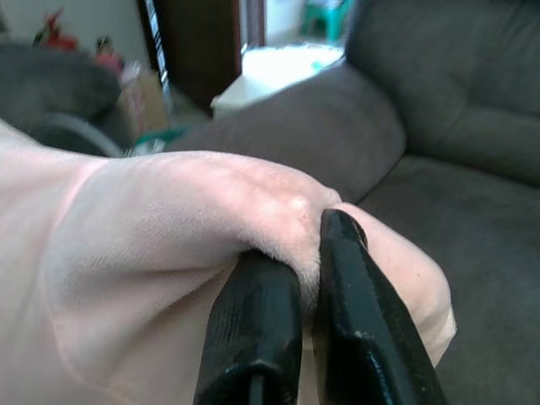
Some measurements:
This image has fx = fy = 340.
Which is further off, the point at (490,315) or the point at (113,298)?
the point at (490,315)
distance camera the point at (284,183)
85 mm
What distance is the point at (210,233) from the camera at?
72 mm
